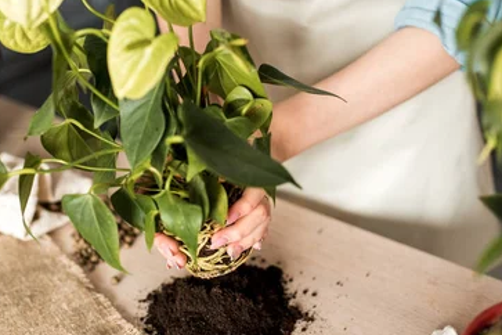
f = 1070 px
[request] Tell me which of the potted plant at [134, 101] and the pile of soil sits nearer to the lens.
[1] the pile of soil
[2] the potted plant
[reply] [2]
[request] I need the actual distance from the white rag at [11, 202] to the pile of soil at [223, 321], not the on-screen one.
[1] 7.3in
[2] 12.3in
[reply] [2]
